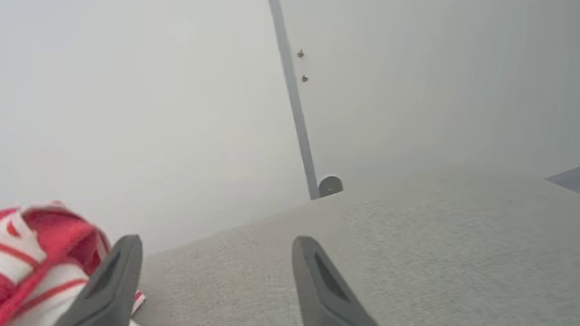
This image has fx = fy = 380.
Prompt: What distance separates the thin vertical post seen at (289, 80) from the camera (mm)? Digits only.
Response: 557

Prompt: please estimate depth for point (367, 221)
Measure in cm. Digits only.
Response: 34.9

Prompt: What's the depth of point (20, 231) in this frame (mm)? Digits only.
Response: 169

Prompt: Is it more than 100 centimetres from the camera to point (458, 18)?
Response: No.

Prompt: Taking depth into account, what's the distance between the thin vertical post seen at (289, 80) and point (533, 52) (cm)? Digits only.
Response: 39.7

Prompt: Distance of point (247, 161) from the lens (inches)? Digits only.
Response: 22.4

